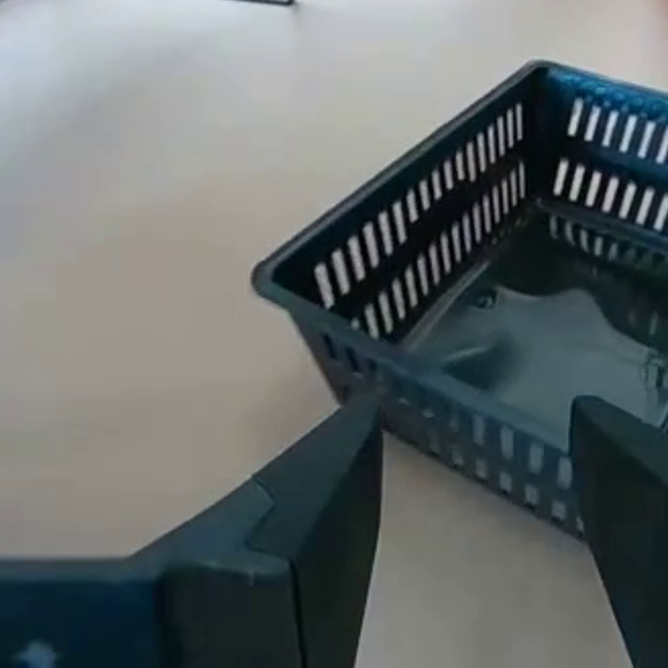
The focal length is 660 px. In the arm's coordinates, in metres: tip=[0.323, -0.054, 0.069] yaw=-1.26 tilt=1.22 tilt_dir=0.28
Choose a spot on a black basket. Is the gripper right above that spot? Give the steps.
Black basket: pixel (579, 284)
Spot straight below the gripper: (438, 626)
Offset right in the picture ≈ 0.053 m
Offset up in the picture ≈ 0.120 m
Picture right, in the arm's axes = (cos(yaw), sin(yaw)) = (cos(-1.26), sin(-1.26)) = (0.306, -0.952)
Picture up, in the arm's axes = (-sin(yaw), cos(yaw)) = (0.952, 0.306)
Move = offset right * picture right + offset up * picture up = 0.053 * (0.306, -0.952) + 0.120 * (0.952, 0.306) = (0.130, -0.014) m
Goal = tip + move = (0.323, -0.054) + (0.130, -0.014) = (0.453, -0.068) m
Length of the move = sqrt(0.130^2 + (-0.014)^2) = 0.131 m
Lined up (within 0.02 m)? 0.131 >= 0.02, so no
